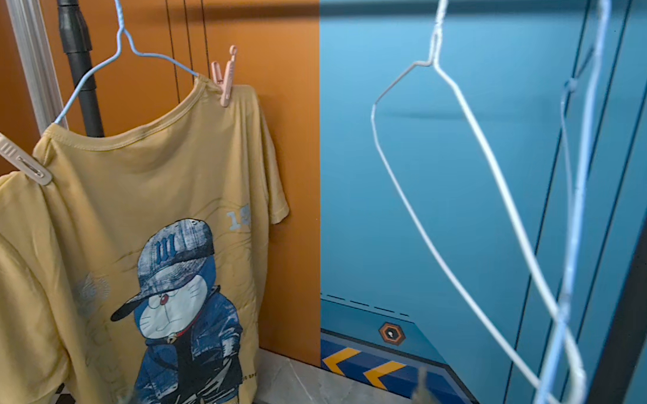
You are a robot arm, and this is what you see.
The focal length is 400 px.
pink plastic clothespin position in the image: column 226, row 80
